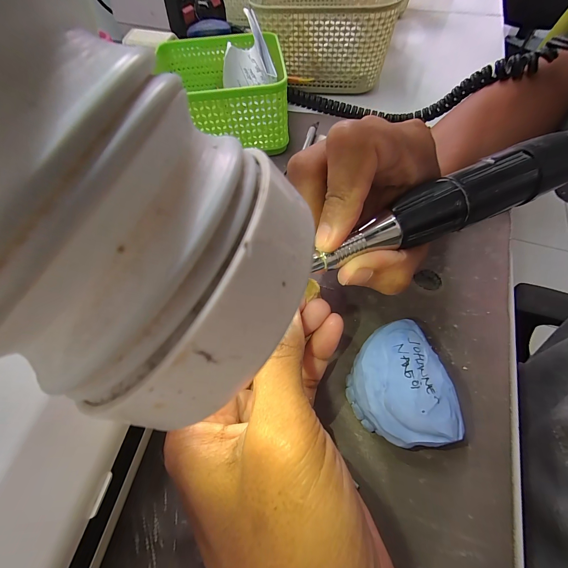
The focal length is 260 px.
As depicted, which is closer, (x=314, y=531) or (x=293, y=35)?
(x=314, y=531)

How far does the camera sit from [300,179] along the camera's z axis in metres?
0.11

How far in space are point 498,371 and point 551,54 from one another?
240 millimetres

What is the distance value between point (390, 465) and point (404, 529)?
25 mm

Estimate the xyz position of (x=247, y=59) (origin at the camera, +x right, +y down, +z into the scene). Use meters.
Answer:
(-0.040, -0.247, 0.291)

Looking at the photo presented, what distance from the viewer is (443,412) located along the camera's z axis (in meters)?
0.13

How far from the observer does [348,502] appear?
7.2cm

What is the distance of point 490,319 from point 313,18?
1.132 feet

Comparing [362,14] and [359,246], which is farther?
[362,14]

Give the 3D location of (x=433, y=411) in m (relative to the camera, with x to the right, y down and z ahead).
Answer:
(0.070, 0.060, 0.124)

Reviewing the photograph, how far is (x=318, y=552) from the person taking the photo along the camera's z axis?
2.50 inches

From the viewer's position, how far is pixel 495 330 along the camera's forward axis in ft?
0.56

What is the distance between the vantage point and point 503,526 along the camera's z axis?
123 millimetres

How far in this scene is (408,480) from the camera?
5.28 inches

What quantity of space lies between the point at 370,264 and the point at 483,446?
11.9cm

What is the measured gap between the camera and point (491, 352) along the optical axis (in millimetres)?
165

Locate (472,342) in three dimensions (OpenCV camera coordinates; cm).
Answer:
(12.1, 3.8, 16.9)

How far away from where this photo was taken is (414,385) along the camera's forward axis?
127mm

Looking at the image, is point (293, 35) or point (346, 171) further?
point (293, 35)

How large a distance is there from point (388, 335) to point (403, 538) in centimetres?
9.3

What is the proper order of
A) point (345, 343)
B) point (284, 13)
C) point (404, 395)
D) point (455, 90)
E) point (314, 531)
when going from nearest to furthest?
1. point (314, 531)
2. point (404, 395)
3. point (345, 343)
4. point (455, 90)
5. point (284, 13)

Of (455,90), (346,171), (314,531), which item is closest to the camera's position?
(314,531)
